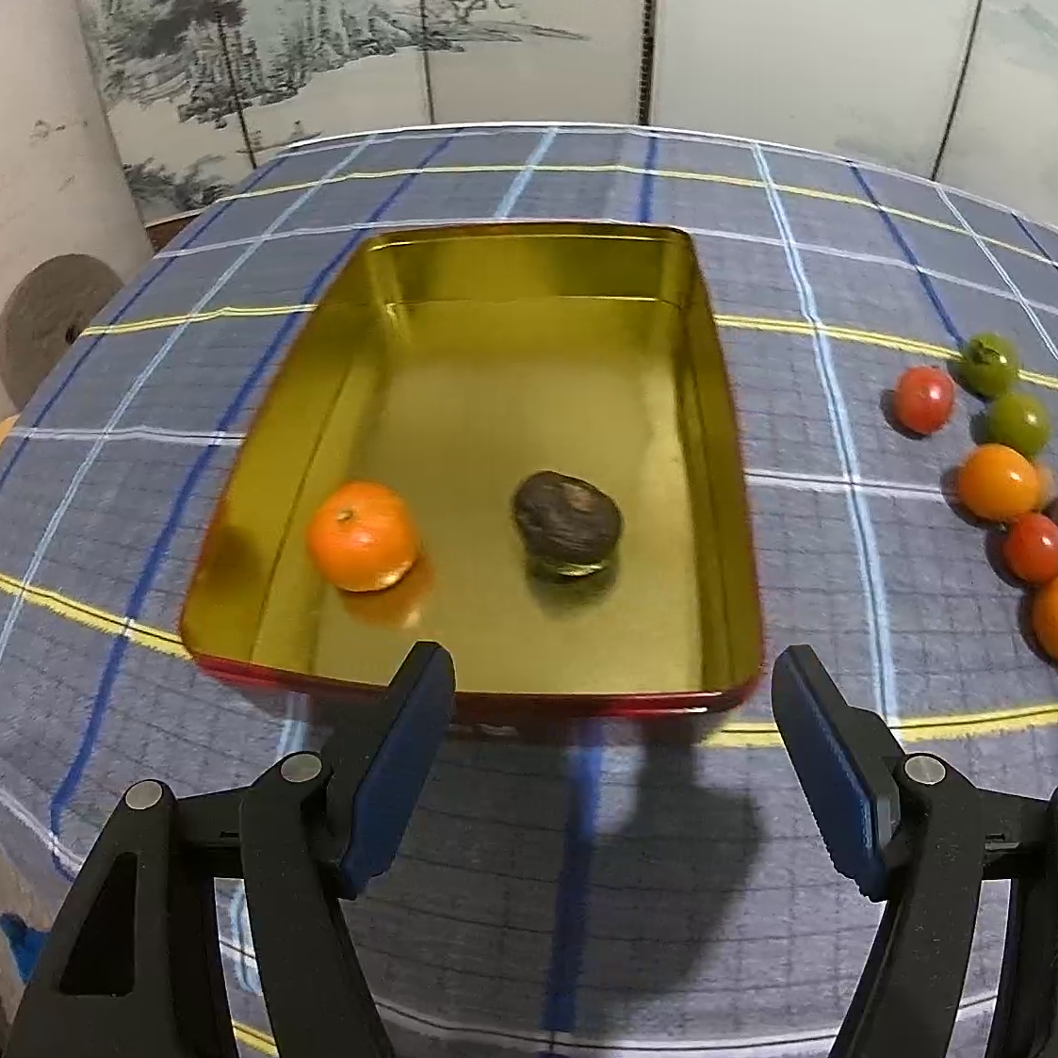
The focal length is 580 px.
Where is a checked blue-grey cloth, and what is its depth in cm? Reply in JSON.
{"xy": [844, 258], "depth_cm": 36.3}
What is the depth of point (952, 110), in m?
0.653
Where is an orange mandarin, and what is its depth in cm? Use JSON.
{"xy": [364, 536], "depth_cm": 18.3}
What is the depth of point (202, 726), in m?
0.165
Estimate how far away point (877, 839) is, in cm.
6.3
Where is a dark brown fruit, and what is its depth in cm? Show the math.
Location: (568, 522)
Edge pixels: (511, 519), (619, 541)
Apparent size = sqrt((619 - 511)^2 + (541 - 519)^2) = 110 px
Real size ≈ 3.7 cm
Depth = focal length * real size / apparent size = 580 * 3.7 / 110 = 19.5 cm
